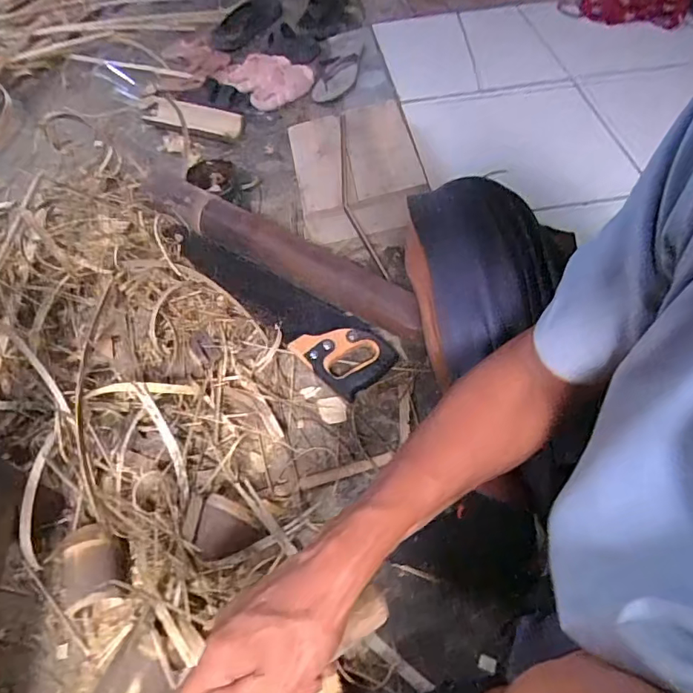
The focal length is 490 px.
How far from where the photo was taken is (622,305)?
0.29 meters

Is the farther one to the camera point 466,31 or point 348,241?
point 466,31

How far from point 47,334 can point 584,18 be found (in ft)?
4.55

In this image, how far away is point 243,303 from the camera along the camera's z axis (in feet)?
2.67

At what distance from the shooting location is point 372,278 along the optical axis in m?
0.80

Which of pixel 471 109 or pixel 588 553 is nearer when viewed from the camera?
pixel 588 553

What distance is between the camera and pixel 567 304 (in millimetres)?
334

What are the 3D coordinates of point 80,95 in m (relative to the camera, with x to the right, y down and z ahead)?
(-0.655, -0.618, 1.212)

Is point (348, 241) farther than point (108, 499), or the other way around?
point (348, 241)

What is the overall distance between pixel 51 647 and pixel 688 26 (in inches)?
69.11

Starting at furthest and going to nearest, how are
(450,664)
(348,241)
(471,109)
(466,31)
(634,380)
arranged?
(466,31)
(471,109)
(348,241)
(450,664)
(634,380)

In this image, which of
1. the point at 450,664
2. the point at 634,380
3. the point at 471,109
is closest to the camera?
the point at 634,380

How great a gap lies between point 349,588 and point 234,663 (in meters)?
0.08

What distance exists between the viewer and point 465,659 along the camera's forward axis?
22.51 inches

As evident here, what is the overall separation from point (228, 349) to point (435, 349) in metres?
0.38

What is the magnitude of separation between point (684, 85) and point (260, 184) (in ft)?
3.17

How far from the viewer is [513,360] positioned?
38.6 cm

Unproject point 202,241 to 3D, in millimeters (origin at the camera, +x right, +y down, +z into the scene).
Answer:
(-243, -177, 829)

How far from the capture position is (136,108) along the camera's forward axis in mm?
1219

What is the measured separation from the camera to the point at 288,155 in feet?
3.68

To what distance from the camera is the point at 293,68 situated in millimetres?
1232

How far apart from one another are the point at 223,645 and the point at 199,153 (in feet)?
3.57

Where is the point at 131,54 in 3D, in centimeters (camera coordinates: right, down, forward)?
(-56.0, -76.1, 128.3)
